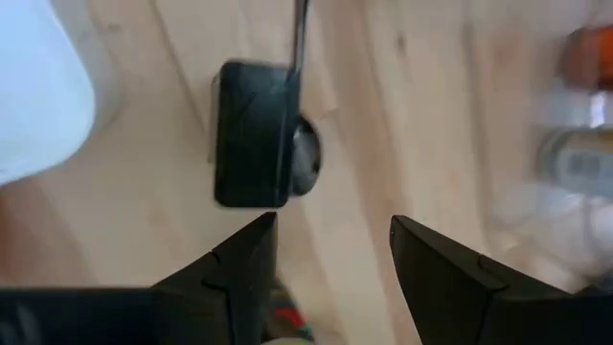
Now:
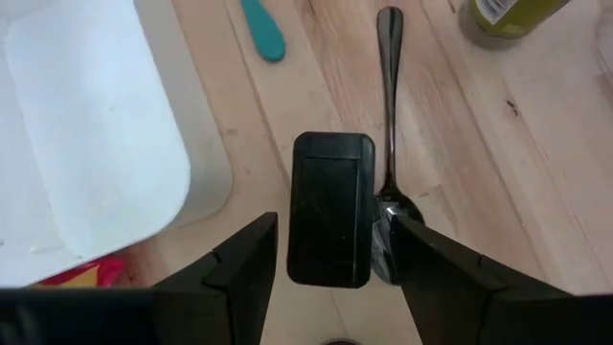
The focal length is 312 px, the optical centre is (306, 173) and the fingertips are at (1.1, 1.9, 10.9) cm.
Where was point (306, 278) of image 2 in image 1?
[233, 203]
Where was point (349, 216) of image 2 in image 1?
[273, 150]
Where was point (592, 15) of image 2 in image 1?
out of view
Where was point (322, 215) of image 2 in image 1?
[249, 149]
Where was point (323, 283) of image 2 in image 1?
[248, 205]
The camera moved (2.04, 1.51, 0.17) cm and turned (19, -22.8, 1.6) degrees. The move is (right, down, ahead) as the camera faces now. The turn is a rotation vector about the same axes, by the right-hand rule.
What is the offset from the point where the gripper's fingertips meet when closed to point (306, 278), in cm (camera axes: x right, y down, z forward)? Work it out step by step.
Same point in image 1: (233, 203)
Lens distortion: small
Without the rotation = (233, 203) rotated by (-19, 22.8, -1.6) degrees = (362, 316)
Parallax in x = 362 - 306 = 56 px
Pixels from centre = 362 - 306 = 56 px
Depth = (focal length × move right - pixels from centre × move ahead) / parallax = (312 × 2.04 - 56 × 0.17) / 56 = (636.48 - 9.52) / 56 = 626.96 / 56 = 11.2 cm
Right of the camera = (x - centre x) × depth / focal length = (306 - 306) × 11.2 / 312 = 0.0 cm
Down from the camera = (y - centre y) × depth / focal length = (278 - 173) × 11.2 / 312 = 3.8 cm
Offset = (right, down, depth) - fingertips = (0.0, 3.8, 11.2) - (1.1, 1.9, 10.9) = (-1.1, 1.9, 0.3) cm
Would closing now pinch that exact spot? no
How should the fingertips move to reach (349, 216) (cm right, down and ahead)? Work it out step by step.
Same point in image 1: (273, 150)
Lens distortion: small
Without the rotation = (273, 150) rotated by (-19, 22.8, -1.6) degrees = (403, 257)
Parallax in x = 403 - 349 = 54 px
Pixels from centre = 403 - 306 = 97 px
Depth = (focal length × move right - pixels from centre × move ahead) / parallax = (312 × 2.04 - 97 × 0.17) / 54 = (636.48 - 16.49) / 54 = 619.99 / 54 = 11.5 cm
Right of the camera = (x - centre x) × depth / focal length = (349 - 306) × 11.5 / 312 = 1.6 cm
Down from the camera = (y - centre y) × depth / focal length = (216 - 173) × 11.5 / 312 = 1.6 cm
Offset = (right, down, depth) - fingertips = (1.6, 1.6, 11.5) - (1.1, 1.9, 10.9) = (0.5, -0.3, 0.6) cm
Would closing now pinch that exact spot? maybe
